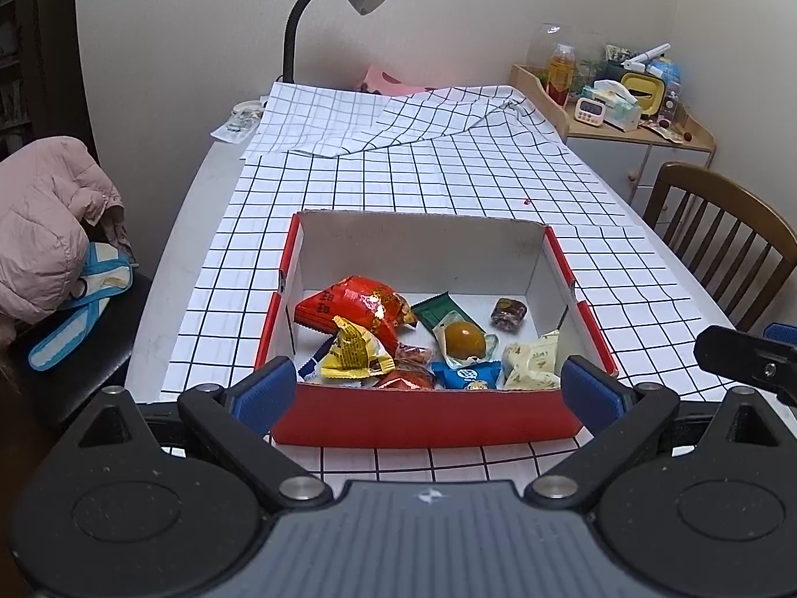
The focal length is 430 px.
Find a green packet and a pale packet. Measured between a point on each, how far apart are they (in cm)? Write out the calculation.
Green packet: pixel (439, 314), depth ≈ 48.1 cm
Pale packet: pixel (532, 364), depth ≈ 39.7 cm
Difference in the image plane ≈ 9.4 cm
Depth difference = 48.1 - 39.7 = 8.4 cm
Distance = sqrt(difference in the image plane^2 + depth difference^2) = sqrt(9.4^2 + 8.4^2) = 12.6 cm
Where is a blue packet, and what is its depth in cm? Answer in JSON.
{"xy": [467, 373], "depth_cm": 39.5}
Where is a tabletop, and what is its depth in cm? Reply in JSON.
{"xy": [635, 289], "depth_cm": 57.7}
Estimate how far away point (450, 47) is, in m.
1.11
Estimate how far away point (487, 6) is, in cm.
106.0
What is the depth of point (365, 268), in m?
0.49
